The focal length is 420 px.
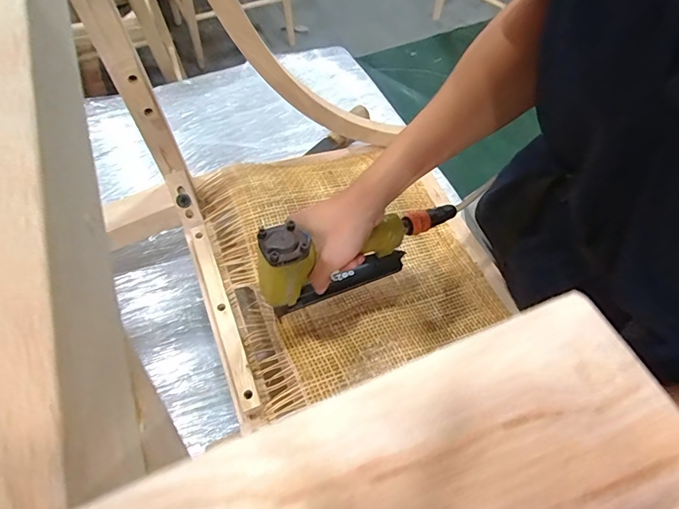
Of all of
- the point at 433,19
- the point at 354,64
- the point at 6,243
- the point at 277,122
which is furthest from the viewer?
the point at 433,19

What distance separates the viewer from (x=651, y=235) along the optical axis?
25.5 cm

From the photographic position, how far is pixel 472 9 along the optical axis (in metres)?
2.228

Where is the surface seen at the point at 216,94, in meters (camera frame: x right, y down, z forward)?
(-0.244, -0.316, 0.839)

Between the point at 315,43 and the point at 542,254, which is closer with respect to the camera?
the point at 542,254

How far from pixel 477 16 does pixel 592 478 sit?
2570 millimetres

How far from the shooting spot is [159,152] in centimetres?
52.3

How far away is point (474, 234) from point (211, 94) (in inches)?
22.52

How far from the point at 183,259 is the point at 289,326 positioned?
0.780ft

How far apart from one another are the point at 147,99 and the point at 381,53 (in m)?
1.913

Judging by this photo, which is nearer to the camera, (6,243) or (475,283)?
(6,243)

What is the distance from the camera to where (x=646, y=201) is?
0.242 m

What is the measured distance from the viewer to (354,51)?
2.609m

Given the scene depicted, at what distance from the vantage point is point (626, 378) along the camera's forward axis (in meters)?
0.078

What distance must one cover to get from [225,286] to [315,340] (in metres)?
0.125

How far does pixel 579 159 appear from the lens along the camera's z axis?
0.301 m

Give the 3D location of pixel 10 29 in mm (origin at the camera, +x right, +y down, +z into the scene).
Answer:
(-102, -70, 132)

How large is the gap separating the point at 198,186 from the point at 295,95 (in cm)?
18.6

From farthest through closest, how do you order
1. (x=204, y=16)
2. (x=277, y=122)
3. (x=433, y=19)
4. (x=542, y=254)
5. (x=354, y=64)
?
(x=433, y=19), (x=204, y=16), (x=354, y=64), (x=277, y=122), (x=542, y=254)

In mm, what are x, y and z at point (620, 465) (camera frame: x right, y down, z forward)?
(47, 35, 70)

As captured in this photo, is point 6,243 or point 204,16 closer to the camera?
point 6,243

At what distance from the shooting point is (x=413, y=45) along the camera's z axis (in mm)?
2121

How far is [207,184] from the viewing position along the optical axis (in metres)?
0.597
